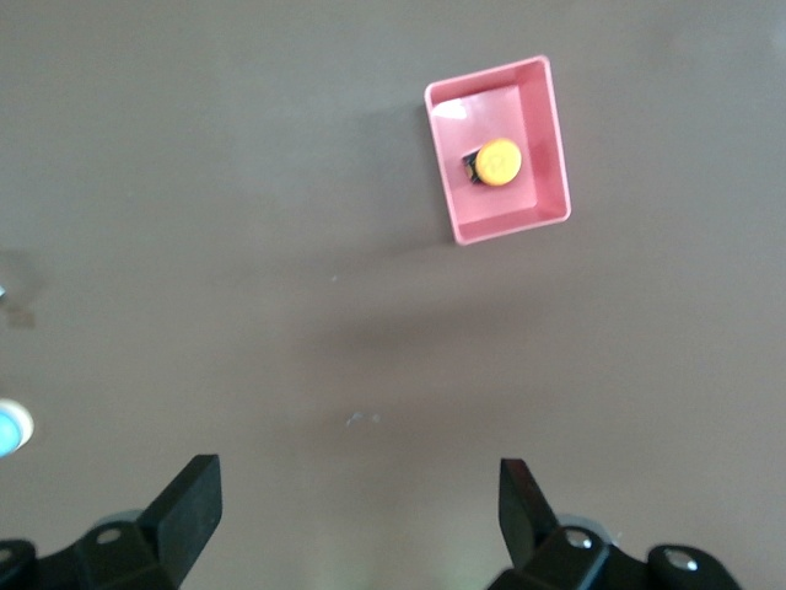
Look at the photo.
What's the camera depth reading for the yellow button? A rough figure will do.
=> about 42 centimeters
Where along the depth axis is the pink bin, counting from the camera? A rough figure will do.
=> about 48 centimeters
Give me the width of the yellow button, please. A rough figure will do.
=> about 4 centimeters
